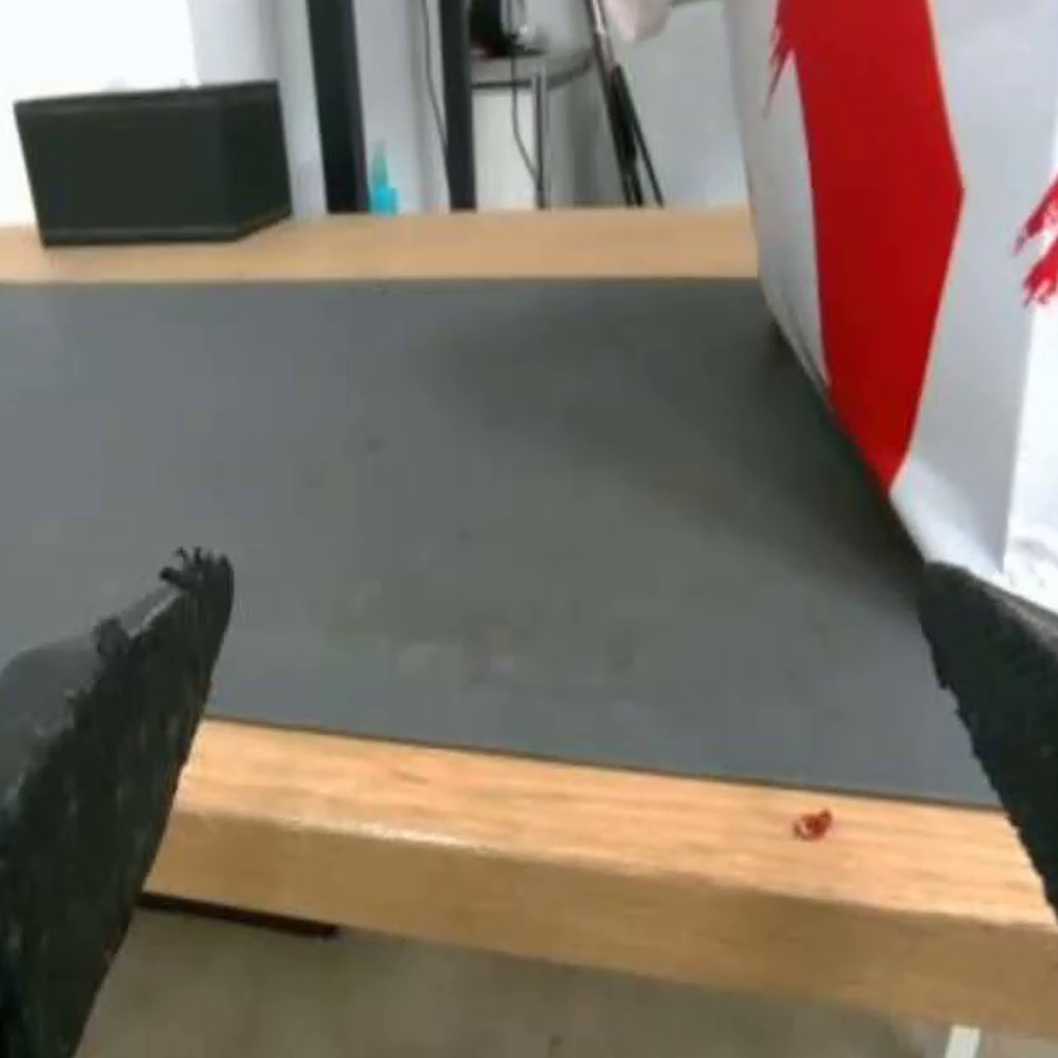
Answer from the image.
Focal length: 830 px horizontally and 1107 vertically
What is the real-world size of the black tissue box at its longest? close to 23.0 cm
